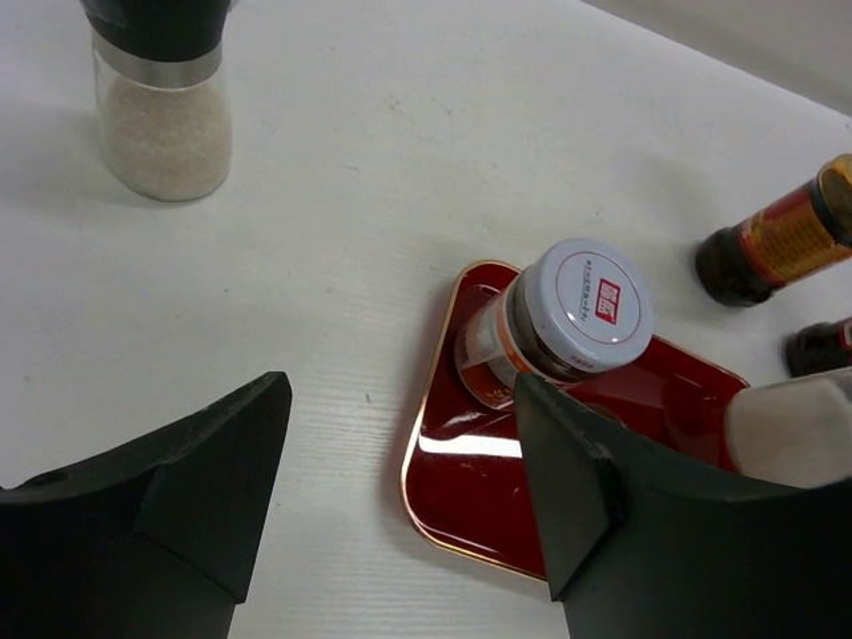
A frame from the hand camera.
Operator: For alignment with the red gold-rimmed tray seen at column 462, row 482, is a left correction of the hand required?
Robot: no
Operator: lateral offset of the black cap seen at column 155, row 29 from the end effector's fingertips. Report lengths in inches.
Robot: left: 3.5 in
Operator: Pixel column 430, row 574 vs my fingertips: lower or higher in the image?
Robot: lower
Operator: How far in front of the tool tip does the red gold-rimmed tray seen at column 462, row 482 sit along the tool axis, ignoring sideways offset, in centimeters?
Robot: roughly 3.0 cm
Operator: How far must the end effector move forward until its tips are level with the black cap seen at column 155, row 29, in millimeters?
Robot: roughly 119 mm
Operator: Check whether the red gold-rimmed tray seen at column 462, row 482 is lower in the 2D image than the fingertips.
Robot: yes
